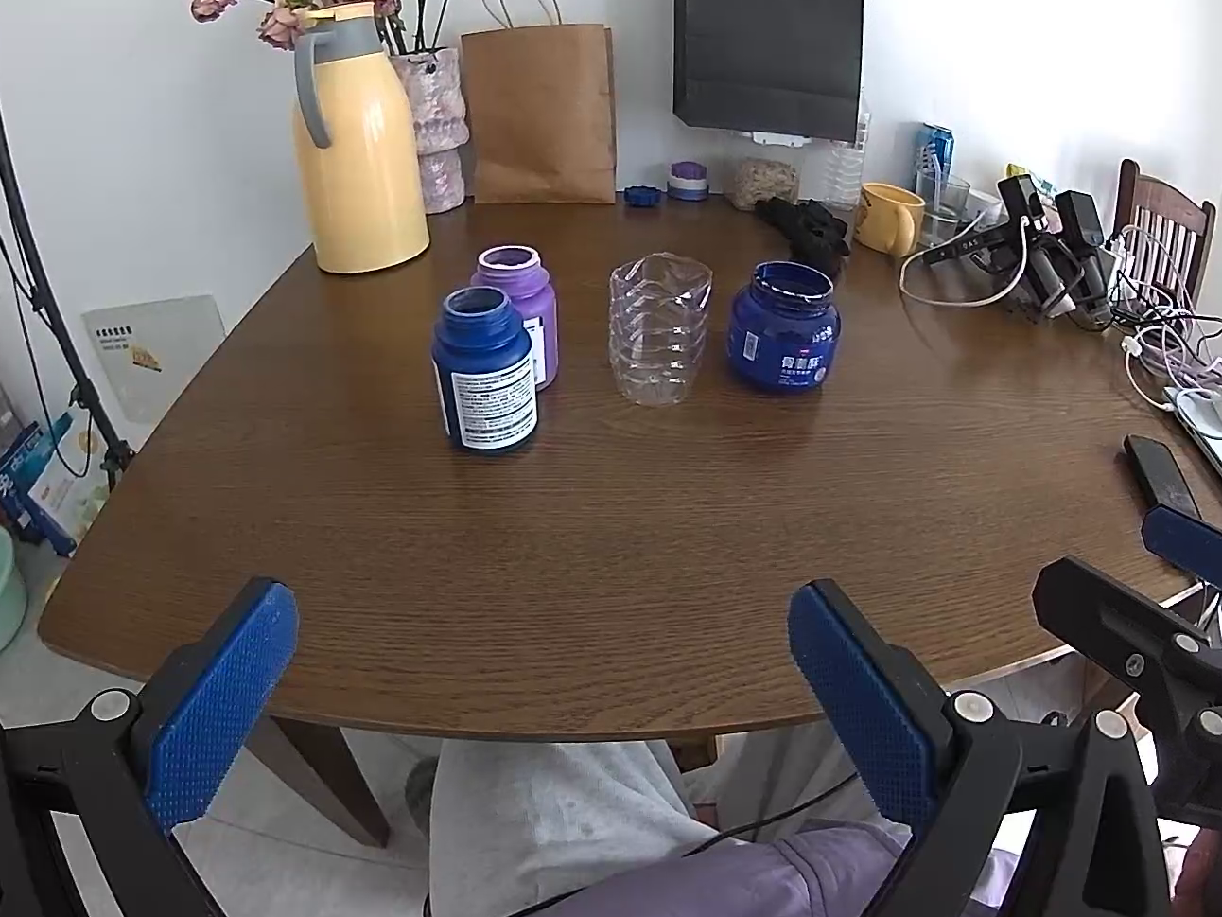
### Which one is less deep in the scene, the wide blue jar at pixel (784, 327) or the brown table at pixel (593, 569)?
The brown table

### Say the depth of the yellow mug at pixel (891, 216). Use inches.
Around 24.0 inches

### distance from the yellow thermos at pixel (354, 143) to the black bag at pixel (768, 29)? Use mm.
Around 538 millimeters

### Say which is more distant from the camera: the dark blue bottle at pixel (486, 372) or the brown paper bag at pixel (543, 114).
The brown paper bag

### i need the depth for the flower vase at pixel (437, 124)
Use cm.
Around 70.8 centimeters

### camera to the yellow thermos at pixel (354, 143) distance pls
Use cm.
Around 54.2 centimeters

